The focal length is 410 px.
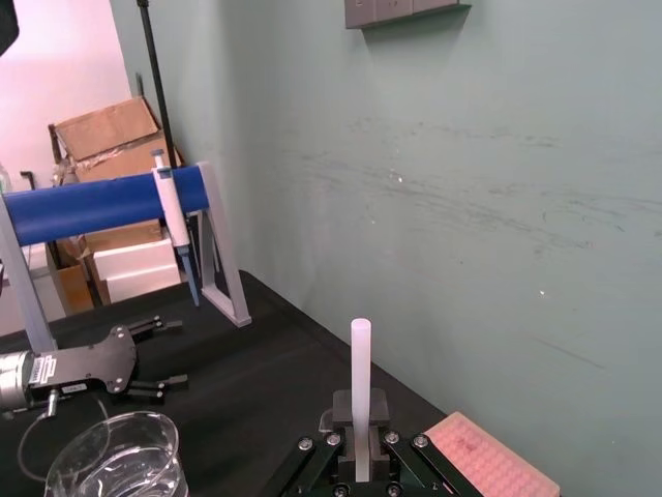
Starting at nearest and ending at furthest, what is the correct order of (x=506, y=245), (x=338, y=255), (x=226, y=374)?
(x=226, y=374), (x=506, y=245), (x=338, y=255)

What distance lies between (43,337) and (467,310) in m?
0.691

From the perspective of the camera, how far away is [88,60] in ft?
7.319

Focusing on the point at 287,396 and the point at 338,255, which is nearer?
the point at 287,396

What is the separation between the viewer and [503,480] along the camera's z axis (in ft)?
1.183

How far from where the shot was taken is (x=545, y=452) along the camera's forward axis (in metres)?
0.740

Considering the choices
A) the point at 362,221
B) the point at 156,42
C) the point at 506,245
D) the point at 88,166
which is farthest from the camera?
the point at 156,42

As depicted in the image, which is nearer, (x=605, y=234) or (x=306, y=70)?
(x=605, y=234)

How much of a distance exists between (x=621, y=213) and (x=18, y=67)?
2692 mm

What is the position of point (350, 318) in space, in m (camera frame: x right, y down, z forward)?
(0.042, 0.177, 1.144)

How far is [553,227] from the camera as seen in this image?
0.614 metres

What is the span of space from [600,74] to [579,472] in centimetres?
63.7

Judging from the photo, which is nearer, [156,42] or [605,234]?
[605,234]

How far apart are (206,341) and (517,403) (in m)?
0.579

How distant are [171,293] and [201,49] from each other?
40.03 inches

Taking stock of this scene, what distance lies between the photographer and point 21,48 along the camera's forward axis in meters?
2.066

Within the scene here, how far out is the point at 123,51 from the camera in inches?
89.62

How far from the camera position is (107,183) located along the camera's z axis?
57.5cm

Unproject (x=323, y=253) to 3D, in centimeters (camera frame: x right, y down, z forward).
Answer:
(-3.4, -0.5, 115.9)

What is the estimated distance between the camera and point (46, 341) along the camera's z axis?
1.712 ft

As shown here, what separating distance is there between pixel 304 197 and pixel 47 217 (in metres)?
0.702

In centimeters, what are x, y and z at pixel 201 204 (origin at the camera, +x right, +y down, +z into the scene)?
(-21.7, -8.2, 65.9)

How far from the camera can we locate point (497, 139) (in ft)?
2.128
